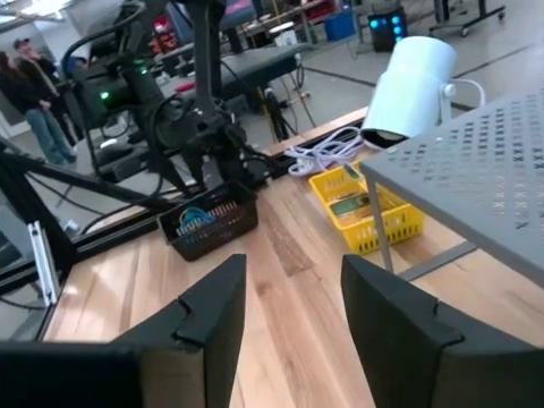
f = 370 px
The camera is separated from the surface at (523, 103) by 0.332 m.
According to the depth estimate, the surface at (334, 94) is 3.272 m from the camera.
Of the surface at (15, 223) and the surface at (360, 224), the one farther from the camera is the surface at (15, 223).
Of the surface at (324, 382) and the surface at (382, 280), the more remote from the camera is the surface at (324, 382).
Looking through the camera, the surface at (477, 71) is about 2.888 m away.
